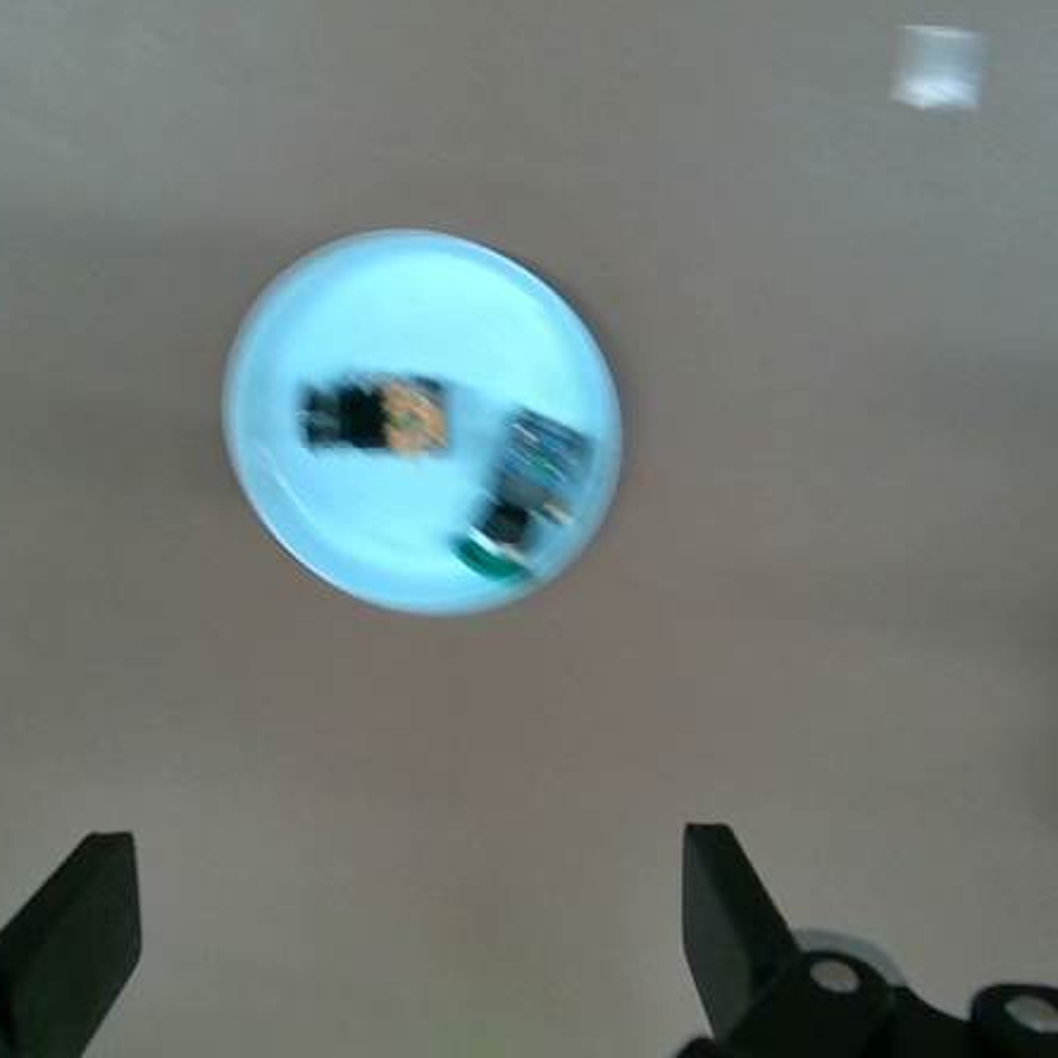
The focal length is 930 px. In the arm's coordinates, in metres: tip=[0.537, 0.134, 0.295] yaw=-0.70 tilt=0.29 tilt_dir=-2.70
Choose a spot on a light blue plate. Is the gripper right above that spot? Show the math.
Light blue plate: at (432, 306)
Going straight down, the gripper lands at: (526, 416)
Offset right in the image ≈ -0.045 m
Offset up in the image ≈ 0.050 m
Image right, in the arm's axes = (cos(yaw), sin(yaw)) = (cos(-0.70), sin(-0.70)) = (0.765, -0.644)
Image up, in the arm's axes = (-sin(yaw), cos(yaw)) = (0.644, 0.765)
Move = offset right · image right + offset up · image up = -0.045 · (0.765, -0.644) + 0.050 · (0.644, 0.765) = (-0.002, 0.067) m
Goal = tip + move = (0.537, 0.134) + (-0.002, 0.067) = (0.535, 0.201) m
Distance to move = √((-0.002)² + 0.067²) = 0.067 m
Lined up (within 0.02 m)? 0.067 ≥ 0.02, so no
